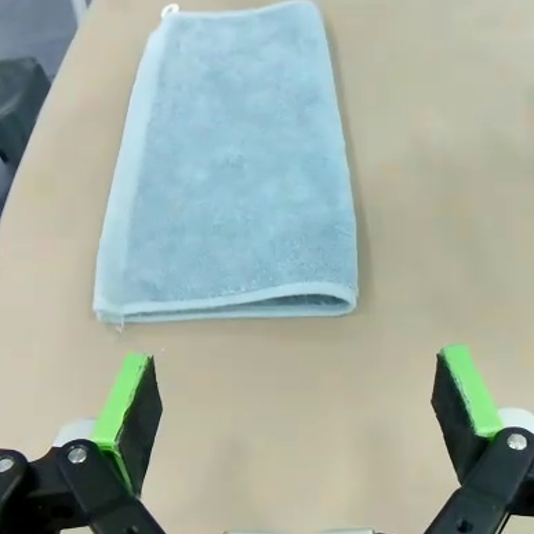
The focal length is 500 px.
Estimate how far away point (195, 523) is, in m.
0.234
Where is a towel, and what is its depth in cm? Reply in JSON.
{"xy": [232, 222], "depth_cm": 34.8}
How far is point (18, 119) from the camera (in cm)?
112.7
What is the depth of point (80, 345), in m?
0.290
